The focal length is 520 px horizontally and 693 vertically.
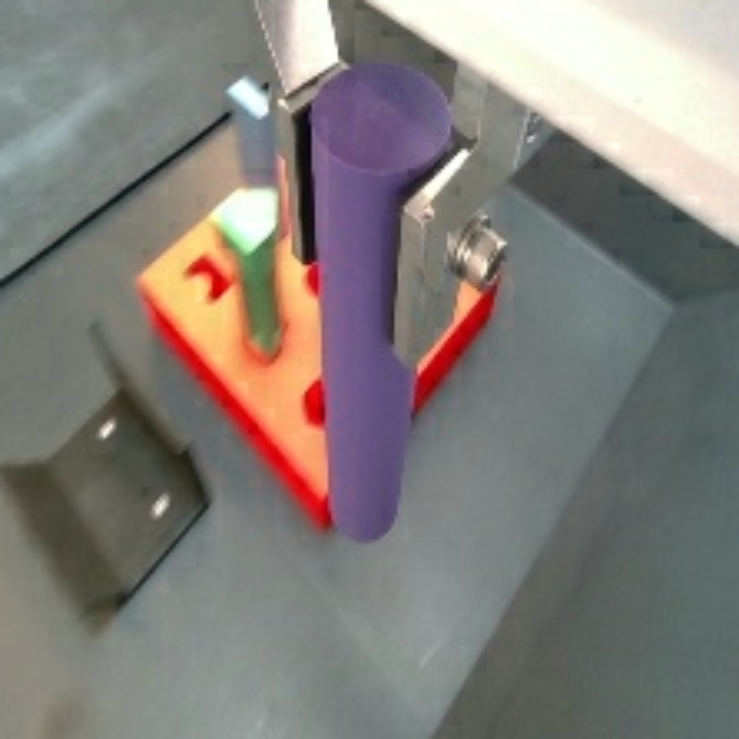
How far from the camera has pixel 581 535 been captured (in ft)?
1.27

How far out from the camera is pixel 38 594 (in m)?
0.37

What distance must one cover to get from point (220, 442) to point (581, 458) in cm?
30.5

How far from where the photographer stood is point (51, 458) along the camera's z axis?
410 millimetres

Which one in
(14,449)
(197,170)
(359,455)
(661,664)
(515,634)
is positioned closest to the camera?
(359,455)

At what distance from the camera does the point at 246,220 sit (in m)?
0.33

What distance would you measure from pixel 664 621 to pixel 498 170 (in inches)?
11.14

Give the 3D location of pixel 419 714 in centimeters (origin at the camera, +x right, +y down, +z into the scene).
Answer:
(3.4, 17.7, 35.0)

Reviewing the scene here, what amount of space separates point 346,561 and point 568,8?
361 mm

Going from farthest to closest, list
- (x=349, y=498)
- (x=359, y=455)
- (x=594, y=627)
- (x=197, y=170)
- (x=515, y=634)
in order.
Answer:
(x=197, y=170) → (x=515, y=634) → (x=594, y=627) → (x=349, y=498) → (x=359, y=455)

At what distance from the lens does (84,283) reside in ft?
1.64

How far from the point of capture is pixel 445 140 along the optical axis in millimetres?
118

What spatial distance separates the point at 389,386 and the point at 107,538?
1.045ft

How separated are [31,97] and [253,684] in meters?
0.48

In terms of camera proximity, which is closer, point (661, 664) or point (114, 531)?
point (661, 664)

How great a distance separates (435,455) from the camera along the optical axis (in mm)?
436

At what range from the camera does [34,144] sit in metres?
0.51

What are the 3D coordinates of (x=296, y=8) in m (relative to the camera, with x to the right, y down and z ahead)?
(-0.017, -0.064, 0.121)

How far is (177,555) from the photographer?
38.8cm

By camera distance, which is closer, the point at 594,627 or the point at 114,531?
the point at 594,627

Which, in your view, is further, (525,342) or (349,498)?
(525,342)

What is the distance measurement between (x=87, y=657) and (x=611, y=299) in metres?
0.51

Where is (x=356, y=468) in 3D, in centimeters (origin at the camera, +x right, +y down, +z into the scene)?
(-0.5, 2.7, 18.9)
